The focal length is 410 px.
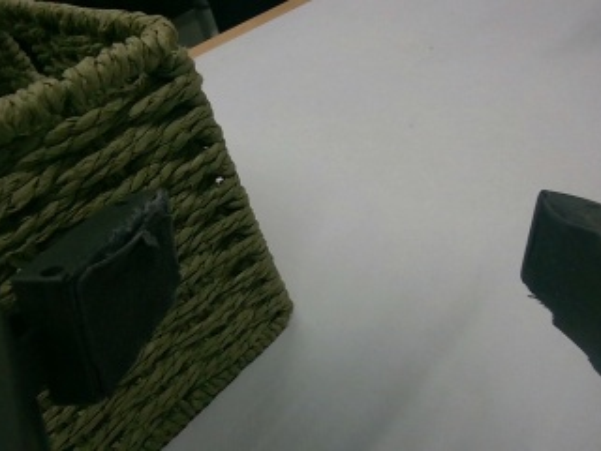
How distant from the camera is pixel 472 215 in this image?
19.5 centimetres

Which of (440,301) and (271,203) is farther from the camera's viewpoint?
(271,203)

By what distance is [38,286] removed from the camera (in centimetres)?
6.5

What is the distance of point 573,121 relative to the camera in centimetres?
23.2

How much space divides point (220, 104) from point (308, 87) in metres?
0.08

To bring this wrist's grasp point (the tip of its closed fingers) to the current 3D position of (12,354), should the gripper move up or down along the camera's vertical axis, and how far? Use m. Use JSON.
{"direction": "down", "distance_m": 0.022}

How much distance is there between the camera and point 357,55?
370 mm

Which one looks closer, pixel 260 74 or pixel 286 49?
pixel 260 74

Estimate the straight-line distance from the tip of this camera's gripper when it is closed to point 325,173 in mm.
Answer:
141

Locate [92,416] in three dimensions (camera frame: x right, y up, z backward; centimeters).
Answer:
(-6.2, -5.7, -12.5)

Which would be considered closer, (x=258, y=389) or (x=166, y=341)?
(x=166, y=341)

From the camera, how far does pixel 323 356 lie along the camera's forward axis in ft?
0.52

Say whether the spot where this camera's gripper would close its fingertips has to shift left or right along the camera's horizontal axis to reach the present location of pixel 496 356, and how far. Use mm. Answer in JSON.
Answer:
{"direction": "right", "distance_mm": 61}

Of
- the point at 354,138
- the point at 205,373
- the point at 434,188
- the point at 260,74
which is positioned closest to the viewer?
the point at 205,373

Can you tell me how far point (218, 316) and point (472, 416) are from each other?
0.09 meters

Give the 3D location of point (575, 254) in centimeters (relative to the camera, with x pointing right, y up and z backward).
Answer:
(5.3, -0.6, -7.6)

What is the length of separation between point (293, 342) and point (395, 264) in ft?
0.19

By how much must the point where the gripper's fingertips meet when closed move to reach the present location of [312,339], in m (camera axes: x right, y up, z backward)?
(-0.005, -0.051, -0.058)

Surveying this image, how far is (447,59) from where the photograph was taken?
1.076 feet

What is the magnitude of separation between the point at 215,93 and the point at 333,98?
0.387ft

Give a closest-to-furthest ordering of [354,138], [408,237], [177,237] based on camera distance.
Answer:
1. [177,237]
2. [408,237]
3. [354,138]

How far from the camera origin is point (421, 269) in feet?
0.58

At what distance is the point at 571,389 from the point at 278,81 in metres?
0.31

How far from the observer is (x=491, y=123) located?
0.815 ft

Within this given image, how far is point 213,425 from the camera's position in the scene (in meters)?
0.15

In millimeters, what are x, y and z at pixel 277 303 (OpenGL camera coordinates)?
(-9, -31, -162)

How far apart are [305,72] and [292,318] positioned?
0.26m
